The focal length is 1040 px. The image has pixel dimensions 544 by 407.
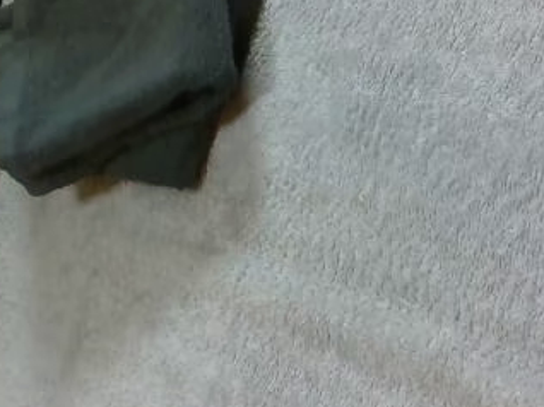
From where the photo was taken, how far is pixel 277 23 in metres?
0.556

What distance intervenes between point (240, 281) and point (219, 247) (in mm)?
27

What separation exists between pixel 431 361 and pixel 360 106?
13.6cm

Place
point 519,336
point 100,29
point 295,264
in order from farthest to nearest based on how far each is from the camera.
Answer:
1. point 100,29
2. point 295,264
3. point 519,336

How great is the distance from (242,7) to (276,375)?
0.201m

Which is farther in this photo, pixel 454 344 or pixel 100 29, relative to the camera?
pixel 100 29

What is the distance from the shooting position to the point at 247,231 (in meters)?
0.520

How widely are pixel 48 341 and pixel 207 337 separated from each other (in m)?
0.128

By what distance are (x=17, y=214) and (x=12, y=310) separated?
6.4cm

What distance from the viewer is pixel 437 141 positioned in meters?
0.461

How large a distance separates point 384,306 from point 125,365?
0.542 feet

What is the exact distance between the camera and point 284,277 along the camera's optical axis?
49.3 cm

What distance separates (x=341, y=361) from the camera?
17.88 inches

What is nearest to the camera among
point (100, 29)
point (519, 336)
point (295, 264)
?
point (519, 336)

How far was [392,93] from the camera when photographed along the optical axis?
487mm

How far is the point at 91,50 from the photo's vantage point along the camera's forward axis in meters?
0.588

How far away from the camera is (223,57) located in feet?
1.683

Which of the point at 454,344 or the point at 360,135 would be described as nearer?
the point at 454,344

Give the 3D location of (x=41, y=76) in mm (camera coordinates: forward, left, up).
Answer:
(579, 126, 70)

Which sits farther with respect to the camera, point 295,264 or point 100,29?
point 100,29

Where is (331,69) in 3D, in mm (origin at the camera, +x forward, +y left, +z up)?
(520, -29, 67)

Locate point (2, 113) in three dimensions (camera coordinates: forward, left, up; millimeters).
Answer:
(551, 140, 47)

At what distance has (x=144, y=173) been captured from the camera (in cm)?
55.3
